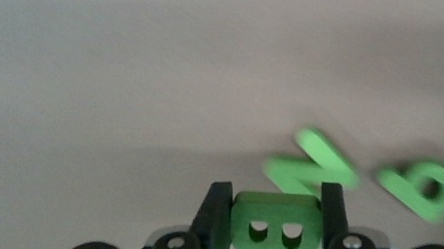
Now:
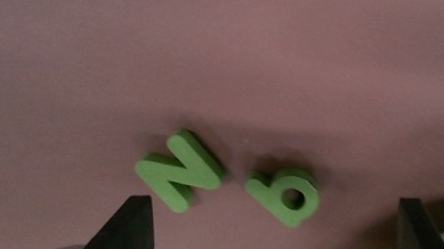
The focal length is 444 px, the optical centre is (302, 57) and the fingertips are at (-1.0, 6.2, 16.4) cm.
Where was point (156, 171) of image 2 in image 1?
[287, 171]
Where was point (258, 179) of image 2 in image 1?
[392, 171]
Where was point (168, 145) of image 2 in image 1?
[300, 144]
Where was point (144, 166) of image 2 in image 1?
[272, 165]
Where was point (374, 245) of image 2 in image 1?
out of view
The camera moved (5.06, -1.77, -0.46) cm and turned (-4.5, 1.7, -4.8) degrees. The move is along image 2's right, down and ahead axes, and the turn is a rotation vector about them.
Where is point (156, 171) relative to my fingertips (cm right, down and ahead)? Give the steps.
Match in image 1: (287, 171)
Lens distortion: small
Corrected for the turn = (287, 171) rotated by (4.5, -1.7, 4.8) degrees = (266, 133)
Parallax in x = 266 - 156 = 110 px
Pixels from centre = 266 - 302 = -36 px
Depth = (focal length · move right - pixels from centre · move ahead) / parallax = (444 · 5.06 - (-36) · (-0.46)) / 110 = (2246.64 - 16.56) / 110 = 2230.08 / 110 = 20.3 cm
Right of the camera = (x - centre x) · depth / focal length = (156 - 302) · 20.3 / 444 = -6.7 cm
Down from the camera = (y - centre y) · depth / focal length = (171 - 57) · 20.3 / 444 = 5.2 cm
From the fingertips = (right, down, depth) - fingertips = (-6.7, 5.2, 20.3) - (-1.0, 6.2, 16.4) = (-5.7, -1.0, 3.9) cm
Would the fingertips close on that exact spot? no
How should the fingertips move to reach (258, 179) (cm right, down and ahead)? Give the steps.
Match in image 1: (392, 171)
Lens distortion: small
Corrected for the turn = (392, 171) rotated by (4.5, -1.7, 4.8) degrees = (369, 140)
Parallax in x = 369 - 258 = 111 px
Pixels from centre = 369 - 302 = 67 px
Depth = (focal length · move right - pixels from centre · move ahead) / parallax = (444 · 5.06 - 67 · (-0.46)) / 111 = (2246.64 - (-30.82)) / 111 = 2277.46 / 111 = 20.5 cm
Right of the camera = (x - centre x) · depth / focal length = (258 - 302) · 20.5 / 444 = -2.0 cm
Down from the camera = (y - centre y) · depth / focal length = (179 - 57) · 20.5 / 444 = 5.6 cm
From the fingertips = (right, down, depth) - fingertips = (-2.0, 5.6, 20.5) - (-1.0, 6.2, 16.4) = (-1.0, -0.6, 4.1) cm
Would the fingertips close on that exact spot? no
